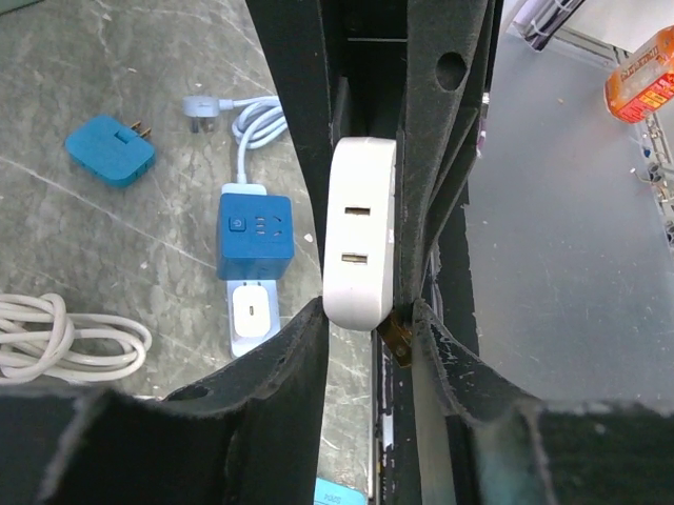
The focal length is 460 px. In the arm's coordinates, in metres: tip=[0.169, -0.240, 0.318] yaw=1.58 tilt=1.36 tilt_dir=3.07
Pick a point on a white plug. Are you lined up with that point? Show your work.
White plug: at (357, 289)
Going straight down, the gripper lands at: (373, 308)
Offset right in the image ~ -0.013 m
Offset up in the image ~ -0.004 m
Image right, in the arm's axes = (cos(yaw), sin(yaw)) = (cos(1.58), sin(1.58)) = (-0.009, 1.000)
Image up, in the arm's axes = (-sin(yaw), cos(yaw)) = (-1.000, -0.009)
Move = offset right * image right + offset up * image up = -0.013 * (-0.009, 1.000) + (-0.004) * (-1.000, -0.009) = (0.004, -0.013) m
Target = tip + move = (0.169, -0.240) + (0.004, -0.013) = (0.173, -0.253) m
Length of the move = sqrt(0.004**2 + (-0.013)**2) = 0.014 m
Lined up (within 0.02 m)? 0.014 < 0.02, so yes
